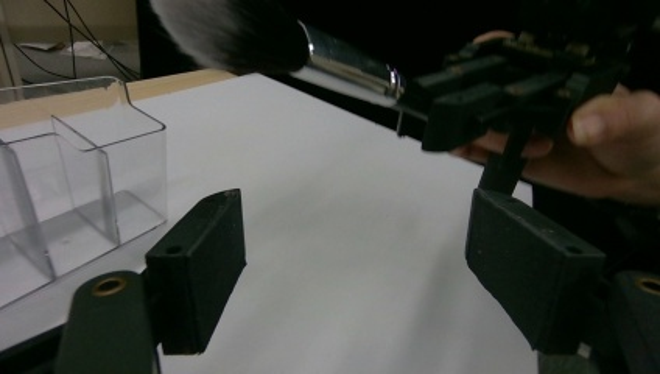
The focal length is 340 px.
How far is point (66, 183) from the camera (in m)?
0.188
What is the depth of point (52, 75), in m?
1.746
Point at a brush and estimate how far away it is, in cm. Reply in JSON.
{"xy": [242, 36], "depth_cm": 6.9}
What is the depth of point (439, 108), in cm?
13.2
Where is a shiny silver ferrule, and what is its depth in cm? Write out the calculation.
Location: (340, 69)
Endpoints: (336, 91), (356, 50)
Size in pixels = sqrt((356 - 336)**2 + (91 - 50)**2) = 46 px
Physical size ~ 1.4 cm
Distance from the camera = focal length * physical size / size in pixels = 340 * 1.4 / 46 = 10.3 cm
